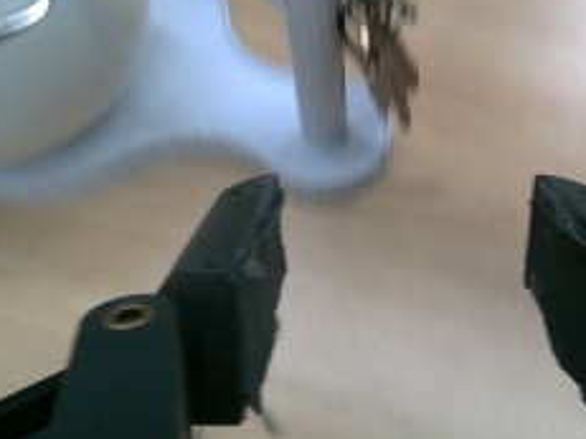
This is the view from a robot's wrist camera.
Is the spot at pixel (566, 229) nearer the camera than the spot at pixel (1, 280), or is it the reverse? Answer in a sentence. The closer one is the spot at pixel (566, 229).
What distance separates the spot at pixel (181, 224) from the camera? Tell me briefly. Roughly 23.7 cm.
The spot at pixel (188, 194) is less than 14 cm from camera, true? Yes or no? no
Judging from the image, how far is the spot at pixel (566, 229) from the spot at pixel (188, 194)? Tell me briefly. Somewhere around 18.6 cm.
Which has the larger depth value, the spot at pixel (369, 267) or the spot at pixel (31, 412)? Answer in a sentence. The farther one is the spot at pixel (369, 267).
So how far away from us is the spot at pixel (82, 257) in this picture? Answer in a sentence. I'd estimate 23.6 cm.
